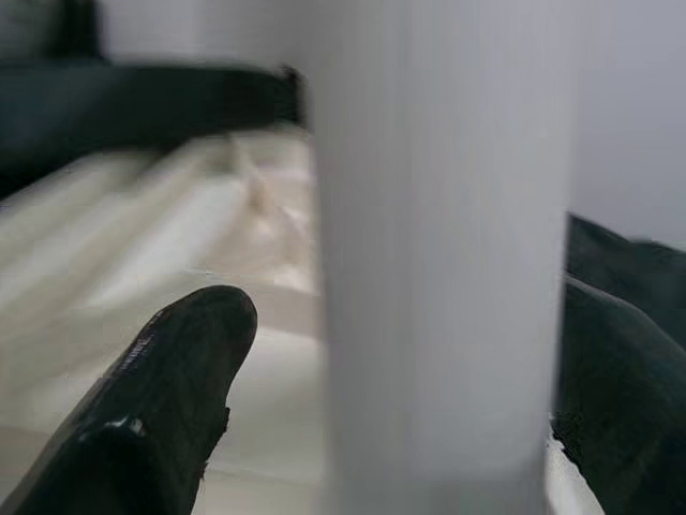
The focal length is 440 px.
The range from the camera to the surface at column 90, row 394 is 6.7 cm.
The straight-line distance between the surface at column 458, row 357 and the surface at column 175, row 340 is 4.4 cm.
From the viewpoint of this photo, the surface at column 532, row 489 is 6.4 cm away.
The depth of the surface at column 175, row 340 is 6.8 cm.
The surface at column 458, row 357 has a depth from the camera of 6.5 cm.
